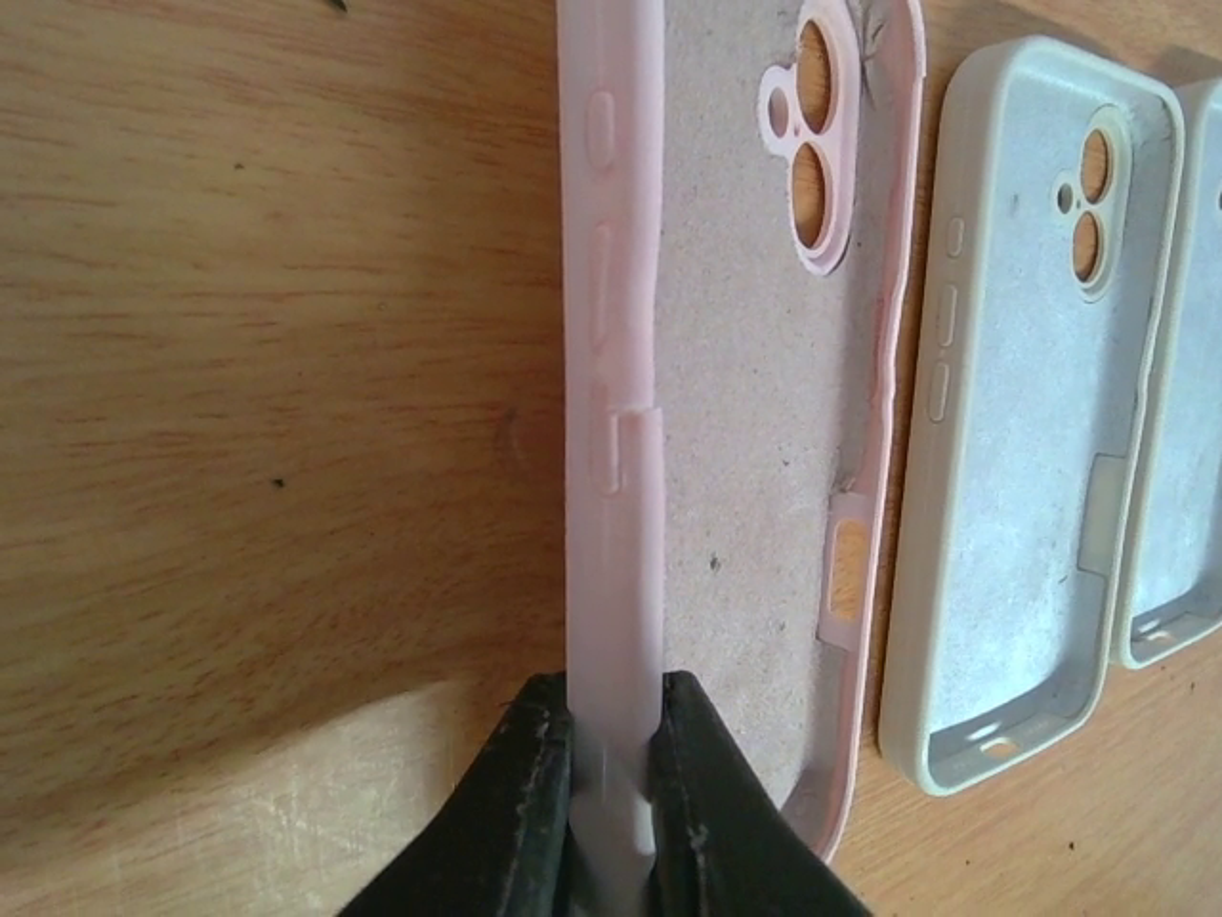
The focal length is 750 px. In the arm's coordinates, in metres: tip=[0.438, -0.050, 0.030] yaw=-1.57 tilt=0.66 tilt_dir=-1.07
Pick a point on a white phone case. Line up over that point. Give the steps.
White phone case: pixel (1037, 352)
Going straight down, the gripper lands at: (540, 664)
Offset right in the picture: about 0.120 m
Offset up in the picture: about 0.046 m
Picture right, in the arm's axes = (cos(yaw), sin(yaw)) = (cos(-1.57), sin(-1.57)) = (0.001, -1.000)
Picture up, in the arm's axes = (-sin(yaw), cos(yaw)) = (1.000, 0.001)
Move = offset right * picture right + offset up * picture up = 0.120 * (0.001, -1.000) + 0.046 * (1.000, 0.001) = (0.046, -0.120) m
New position = tip + move = (0.438, -0.050) + (0.046, -0.120) = (0.484, -0.170) m
Distance to move = sqrt(0.046^2 + (-0.120)^2) = 0.129 m
Lined up to begin with (within 0.02 m)? 0.129 >= 0.02, so no
